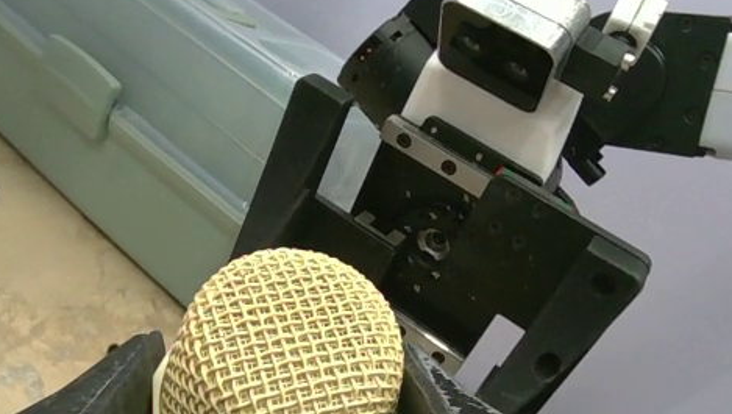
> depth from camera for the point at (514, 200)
Approximately 9.6 in
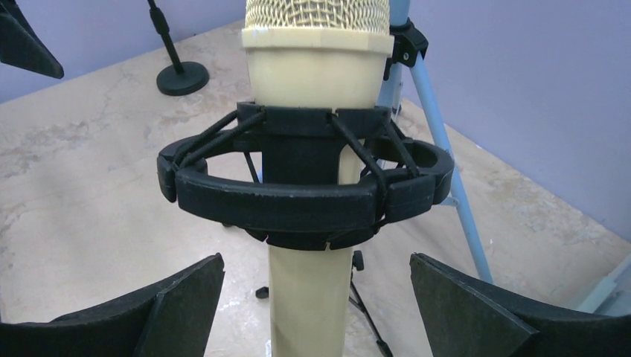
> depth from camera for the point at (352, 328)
Approximately 14.8 in
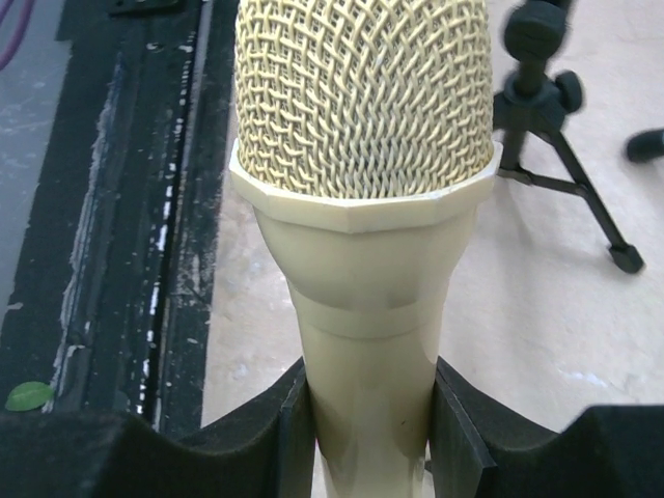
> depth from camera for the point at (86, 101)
Approximately 15.3 in
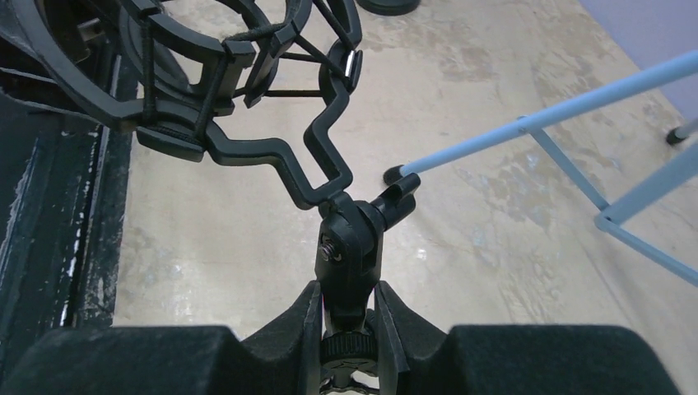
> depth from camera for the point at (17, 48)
Approximately 7.9 in
